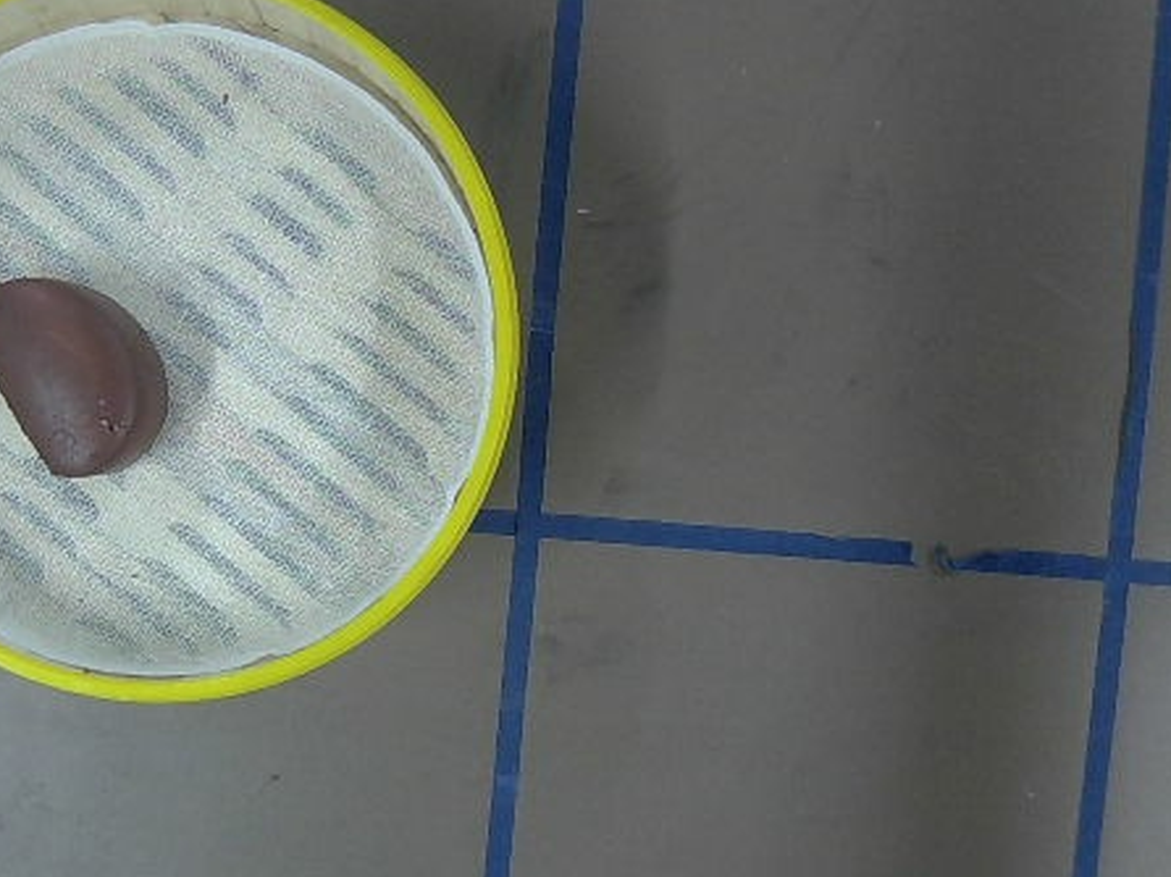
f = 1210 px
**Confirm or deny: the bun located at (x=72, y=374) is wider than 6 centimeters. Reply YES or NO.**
NO

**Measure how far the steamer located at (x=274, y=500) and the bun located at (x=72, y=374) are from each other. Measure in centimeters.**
7.9 centimeters

